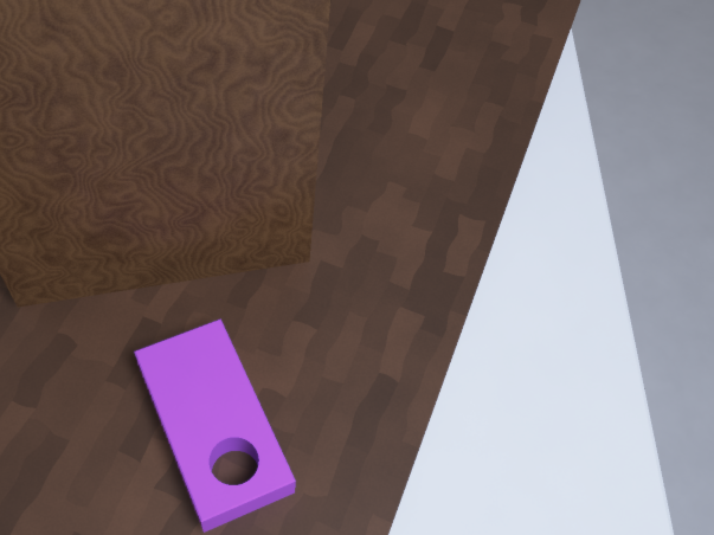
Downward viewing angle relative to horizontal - 57 degrees
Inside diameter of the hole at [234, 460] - 0.016 metres
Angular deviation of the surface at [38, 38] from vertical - 0 degrees
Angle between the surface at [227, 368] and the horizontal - 0 degrees
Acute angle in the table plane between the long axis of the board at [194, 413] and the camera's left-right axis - 63 degrees
